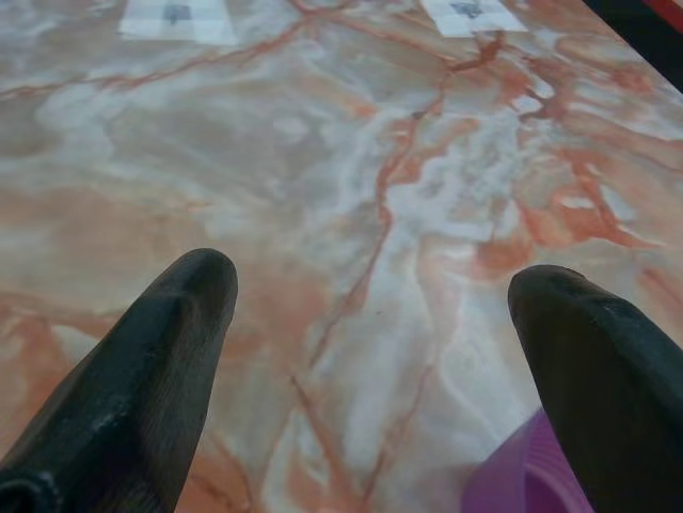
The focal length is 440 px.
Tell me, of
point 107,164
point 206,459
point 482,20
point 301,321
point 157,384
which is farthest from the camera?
point 482,20

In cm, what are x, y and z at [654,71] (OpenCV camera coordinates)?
(31.7, -18.7, 43.5)

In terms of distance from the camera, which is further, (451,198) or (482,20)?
(482,20)

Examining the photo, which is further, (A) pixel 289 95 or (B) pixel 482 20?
(B) pixel 482 20

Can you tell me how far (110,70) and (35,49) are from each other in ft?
0.220

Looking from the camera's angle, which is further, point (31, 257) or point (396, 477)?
point (31, 257)

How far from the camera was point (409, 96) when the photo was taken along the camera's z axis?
362 millimetres

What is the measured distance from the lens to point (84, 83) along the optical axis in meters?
0.330

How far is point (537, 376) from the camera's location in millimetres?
93

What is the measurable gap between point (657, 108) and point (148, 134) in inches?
17.37

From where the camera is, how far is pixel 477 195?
0.985 ft

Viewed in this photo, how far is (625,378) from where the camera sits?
0.211 feet

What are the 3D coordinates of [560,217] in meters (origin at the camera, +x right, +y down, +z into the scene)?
(0.150, -0.026, 0.296)

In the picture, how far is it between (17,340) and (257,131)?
7.71 inches

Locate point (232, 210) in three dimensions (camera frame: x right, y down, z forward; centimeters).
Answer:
(-7.1, -2.8, 27.0)

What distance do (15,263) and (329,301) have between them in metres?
0.173

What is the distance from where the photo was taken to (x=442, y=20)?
451 mm

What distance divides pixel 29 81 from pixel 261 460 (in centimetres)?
32.9

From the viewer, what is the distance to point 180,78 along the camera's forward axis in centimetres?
34.6

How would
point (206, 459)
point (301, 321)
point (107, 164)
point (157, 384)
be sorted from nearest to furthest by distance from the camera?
point (157, 384), point (206, 459), point (301, 321), point (107, 164)

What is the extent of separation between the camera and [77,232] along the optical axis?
0.817 ft

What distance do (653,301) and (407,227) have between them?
15.7 centimetres

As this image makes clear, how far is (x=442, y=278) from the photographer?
0.838 feet
